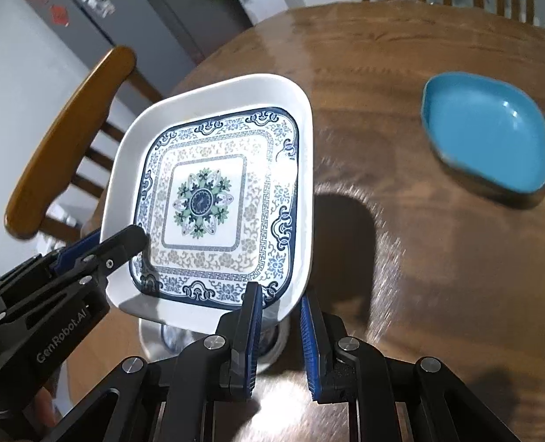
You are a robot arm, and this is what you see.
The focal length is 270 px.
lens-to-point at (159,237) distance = 18 centimeters.
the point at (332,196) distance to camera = 21 centimeters.
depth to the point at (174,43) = 88 centimeters.
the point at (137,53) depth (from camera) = 98 centimeters.
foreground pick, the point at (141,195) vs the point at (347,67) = The point at (141,195).
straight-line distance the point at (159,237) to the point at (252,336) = 12 centimeters.
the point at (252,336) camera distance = 8 centimeters.
